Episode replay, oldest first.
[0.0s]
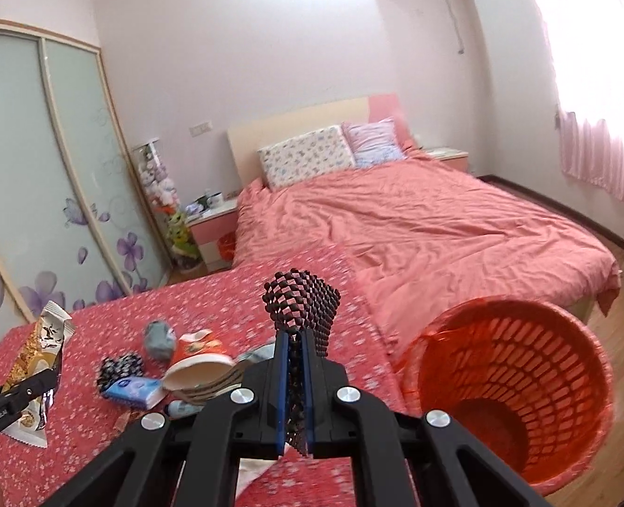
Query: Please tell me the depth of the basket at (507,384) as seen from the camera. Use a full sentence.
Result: The estimated depth of the basket at (507,384) from the camera is 1.2ft.
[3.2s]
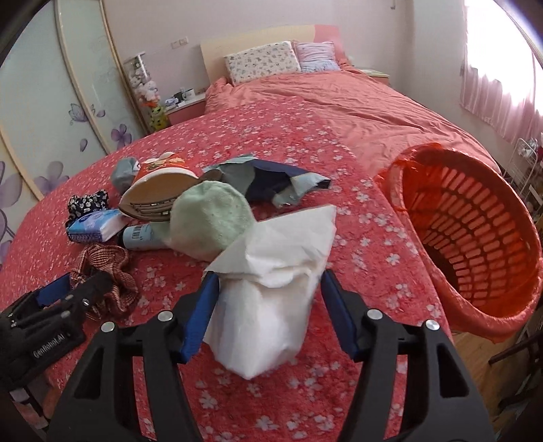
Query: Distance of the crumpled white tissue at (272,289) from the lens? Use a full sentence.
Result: The scene depth at the crumpled white tissue at (272,289) is 0.3ft.
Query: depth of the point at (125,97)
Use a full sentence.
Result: The distance between the lens and the point at (125,97) is 4.6ft.
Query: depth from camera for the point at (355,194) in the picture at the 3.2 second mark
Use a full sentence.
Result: Seen from the camera, the point at (355,194) in the picture at the 3.2 second mark lies at a depth of 0.6ft.
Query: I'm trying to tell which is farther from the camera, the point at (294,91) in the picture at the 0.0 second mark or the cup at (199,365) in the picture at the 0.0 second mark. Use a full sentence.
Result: Of the two, the point at (294,91) in the picture at the 0.0 second mark and the cup at (199,365) in the picture at the 0.0 second mark, the farther is the point at (294,91) in the picture at the 0.0 second mark.
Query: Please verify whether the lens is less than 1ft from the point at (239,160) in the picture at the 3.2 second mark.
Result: Yes
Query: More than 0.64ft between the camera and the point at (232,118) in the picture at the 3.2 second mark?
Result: Yes
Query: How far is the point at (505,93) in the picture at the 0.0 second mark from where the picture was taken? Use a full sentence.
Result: The camera is separated from the point at (505,93) in the picture at the 0.0 second mark by 6.2ft.
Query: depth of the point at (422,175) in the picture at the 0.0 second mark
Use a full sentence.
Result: The estimated depth of the point at (422,175) in the picture at the 0.0 second mark from the camera is 5.3ft.
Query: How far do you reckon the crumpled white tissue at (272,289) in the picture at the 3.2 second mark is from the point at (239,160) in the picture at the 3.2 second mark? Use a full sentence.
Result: The segment joining the crumpled white tissue at (272,289) in the picture at the 3.2 second mark and the point at (239,160) in the picture at the 3.2 second mark has a length of 0.4ft.
